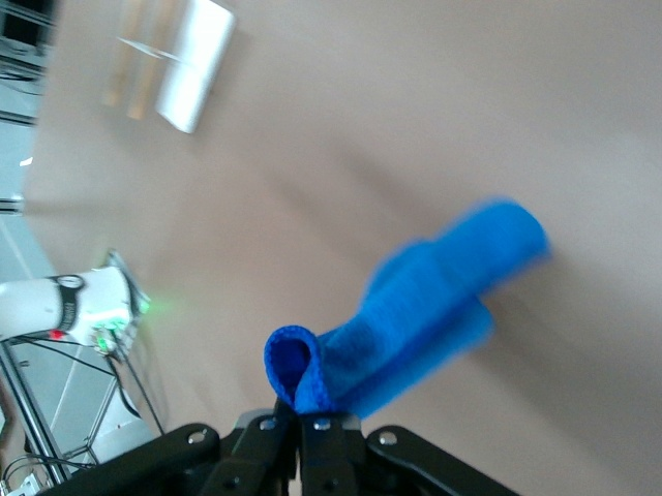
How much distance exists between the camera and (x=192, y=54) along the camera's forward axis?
0.79m

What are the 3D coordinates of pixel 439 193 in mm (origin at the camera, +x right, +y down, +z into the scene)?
(137, -73, 521)

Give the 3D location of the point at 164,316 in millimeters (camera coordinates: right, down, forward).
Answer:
(-373, 149, 882)

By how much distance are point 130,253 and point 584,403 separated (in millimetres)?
933

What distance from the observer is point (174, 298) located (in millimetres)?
861

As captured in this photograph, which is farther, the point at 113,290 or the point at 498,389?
the point at 113,290

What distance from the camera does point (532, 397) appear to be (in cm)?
47.1

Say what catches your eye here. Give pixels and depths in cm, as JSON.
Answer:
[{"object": "towel", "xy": [414, 311], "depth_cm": 18.7}]

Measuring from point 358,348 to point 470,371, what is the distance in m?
0.41

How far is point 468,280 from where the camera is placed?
0.24 m

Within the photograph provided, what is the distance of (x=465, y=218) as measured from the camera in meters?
0.30

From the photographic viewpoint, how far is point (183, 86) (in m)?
0.81

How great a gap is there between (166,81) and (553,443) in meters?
0.93

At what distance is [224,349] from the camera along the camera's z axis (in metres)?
0.77

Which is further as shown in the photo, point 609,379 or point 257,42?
point 257,42

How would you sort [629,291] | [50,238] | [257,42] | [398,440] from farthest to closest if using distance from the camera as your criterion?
1. [50,238]
2. [257,42]
3. [629,291]
4. [398,440]

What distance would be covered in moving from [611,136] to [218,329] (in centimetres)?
68.8

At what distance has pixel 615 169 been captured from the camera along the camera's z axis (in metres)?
0.41
